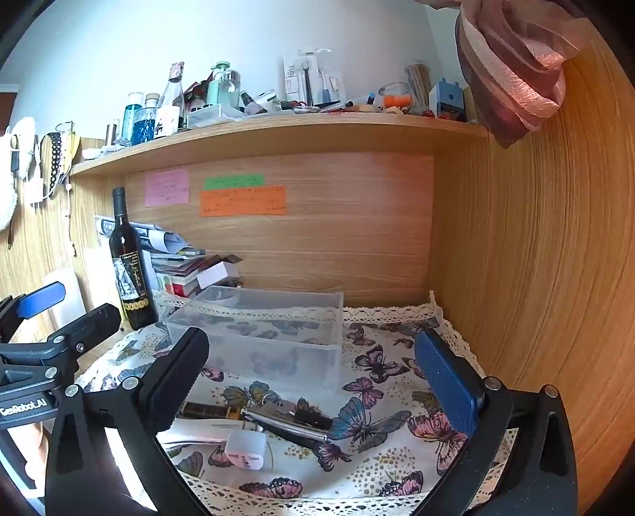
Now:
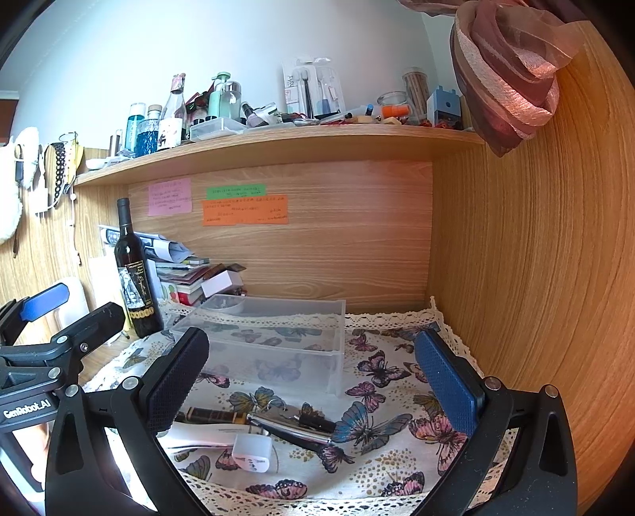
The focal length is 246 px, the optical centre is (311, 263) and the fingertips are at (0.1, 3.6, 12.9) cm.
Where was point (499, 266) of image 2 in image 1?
[502, 261]
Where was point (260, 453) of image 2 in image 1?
[254, 450]
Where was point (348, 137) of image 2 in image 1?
[349, 126]
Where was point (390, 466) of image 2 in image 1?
[388, 465]
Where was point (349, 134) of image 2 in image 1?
[351, 122]
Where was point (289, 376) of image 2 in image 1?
[286, 371]
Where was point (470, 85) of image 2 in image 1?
[476, 73]
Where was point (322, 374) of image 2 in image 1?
[319, 369]
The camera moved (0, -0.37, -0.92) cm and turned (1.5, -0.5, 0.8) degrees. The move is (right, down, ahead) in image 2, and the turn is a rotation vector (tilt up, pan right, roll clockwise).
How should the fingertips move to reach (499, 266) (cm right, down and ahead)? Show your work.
In image 1: (502, 261)
Lens distortion: too large to triangulate
Estimated depth ≈ 24.6 cm
Right of the camera ≈ 24.0 cm
Down from the camera ≈ 0.4 cm
From the fingertips = (right, down, depth) − fingertips = (24.0, 0.4, 24.6) − (0.1, 3.6, 12.9) = (23.9, -3.2, 11.7) cm
Between the fingers? no
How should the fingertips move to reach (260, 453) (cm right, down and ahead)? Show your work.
In image 1: (254, 450)
Lens distortion: too large to triangulate
Estimated depth ≈ 17.4 cm
Right of the camera ≈ -4.8 cm
Down from the camera ≈ 17.7 cm
From the fingertips = (right, down, depth) − fingertips = (-4.8, 17.7, 17.4) − (0.1, 3.6, 12.9) = (-4.9, 14.1, 4.5) cm
Between the fingers? no
